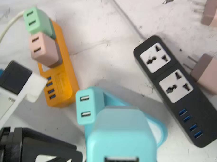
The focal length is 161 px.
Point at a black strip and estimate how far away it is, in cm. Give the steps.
Location: (182, 92)
Opposite edges: (163, 102), (193, 80)
Span in pixels = √((193 - 163)² + (102 - 80)²) = 37 px
Real span ≈ 5.1 cm
Depth = focal length × real span / span in pixels = 161 × 5.1 / 37 = 22.2 cm
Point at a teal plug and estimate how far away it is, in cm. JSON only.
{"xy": [120, 146], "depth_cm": 5.7}
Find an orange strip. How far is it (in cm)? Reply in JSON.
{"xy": [66, 72], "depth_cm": 27.2}
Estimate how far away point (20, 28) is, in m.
0.361
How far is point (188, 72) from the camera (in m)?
0.257
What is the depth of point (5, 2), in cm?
39.3
